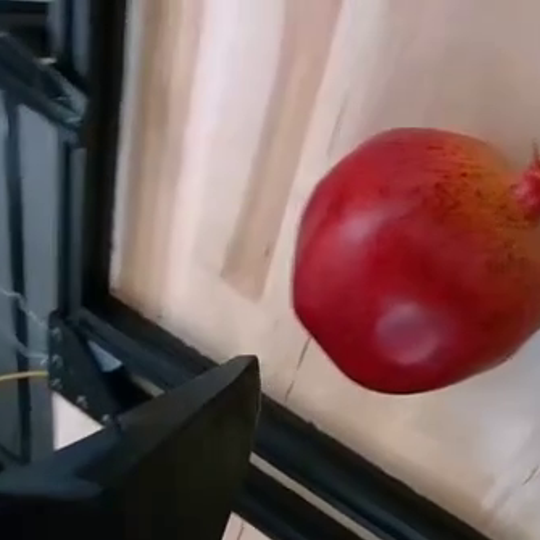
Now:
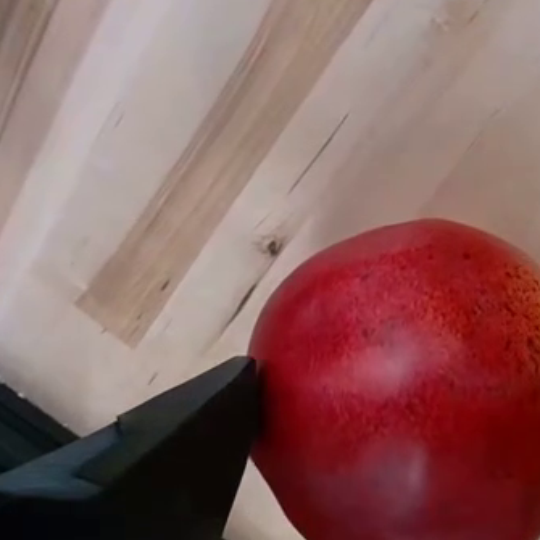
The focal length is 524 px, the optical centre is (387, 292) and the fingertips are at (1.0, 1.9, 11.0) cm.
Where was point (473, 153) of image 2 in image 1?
[441, 85]
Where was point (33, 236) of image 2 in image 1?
[188, 235]
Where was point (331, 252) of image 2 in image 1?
[328, 177]
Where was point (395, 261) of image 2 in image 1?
[353, 164]
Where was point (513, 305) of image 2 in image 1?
[427, 166]
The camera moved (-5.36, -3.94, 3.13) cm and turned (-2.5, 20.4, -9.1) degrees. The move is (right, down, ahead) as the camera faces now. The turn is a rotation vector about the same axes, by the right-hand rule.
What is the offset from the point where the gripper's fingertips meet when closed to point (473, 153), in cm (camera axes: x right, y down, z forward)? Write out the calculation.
Match in image 1: (441, 85)
Lens distortion: small
Without the rotation = (441, 85) rotated by (2.5, -20.4, 9.1) degrees = (287, 51)
Shift in x = 287 − 473 = -186 px
Pixels from centre = 287 − 387 = -100 px
Depth = (focal length × move right − pixels from centre × move ahead) ÷ shift = (524 × (-5.36) − (-100) × 3.13) ÷ (-186) = (-2808.64 − (-313)) ÷ (-186) = -2495.64 ÷ (-186) = 13.4 cm
Right of the camera = (x − centre x) × depth ÷ focal length = (473 − 387) × 13.4 ÷ 524 = 2.2 cm
Down from the camera = (y − centre y) × depth ÷ focal length = (153 − 292) × 13.4 ÷ 524 = -3.6 cm
From the fingertips = (right, down, depth) − fingertips = (2.2, -3.6, 13.4) − (1.0, 1.9, 11.0) = (1.2, -5.5, 2.4) cm
Between the fingers? no
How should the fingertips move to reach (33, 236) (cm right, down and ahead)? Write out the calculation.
Match in image 1: (188, 235)
Lens distortion: small
Without the rotation = (188, 235) rotated by (2.5, -20.4, 9.1) degrees = (-56, 139)
Shift in y = 139 − 236 = -97 px
Pixels from centre = 139 − 292 = -153 px
Depth = (focal length × move down − pixels from centre × move ahead) ÷ shift = (524 × (-3.94) − (-153) × 3.13) ÷ (-97) = (-2064.56 − (-478.89)) ÷ (-97) = -1585.67 ÷ (-97) = 16.3 cm
Right of the camera ≈ -11.2 cm
Down from the camera ≈ -1.8 cm
From the fingertips = (right, down, depth) − fingertips = (-11.2, -1.8, 16.3) − (1.0, 1.9, 11.0) = (-12.2, -3.7, 5.3) cm
Between the fingers? no
